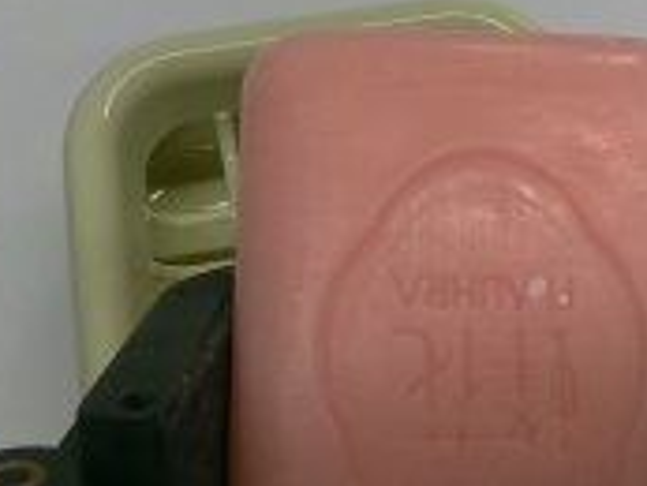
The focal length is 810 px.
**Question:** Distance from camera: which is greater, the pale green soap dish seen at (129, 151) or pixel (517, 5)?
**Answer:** pixel (517, 5)

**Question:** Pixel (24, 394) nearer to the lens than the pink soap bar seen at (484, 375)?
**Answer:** No

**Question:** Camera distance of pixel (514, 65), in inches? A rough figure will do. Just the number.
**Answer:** 3

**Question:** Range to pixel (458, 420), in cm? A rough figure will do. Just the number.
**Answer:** 8

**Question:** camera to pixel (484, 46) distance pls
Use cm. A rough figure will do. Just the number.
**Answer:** 8

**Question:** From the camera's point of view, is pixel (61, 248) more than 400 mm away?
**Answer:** No

